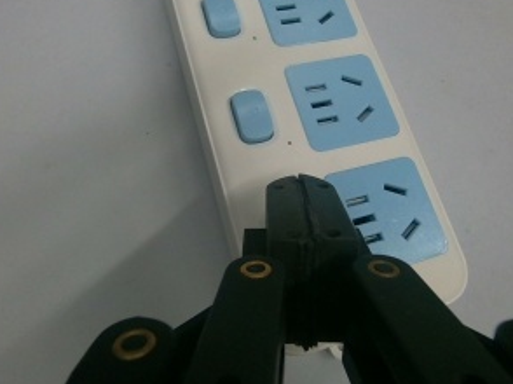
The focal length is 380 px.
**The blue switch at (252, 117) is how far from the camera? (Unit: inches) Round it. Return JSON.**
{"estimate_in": 5}

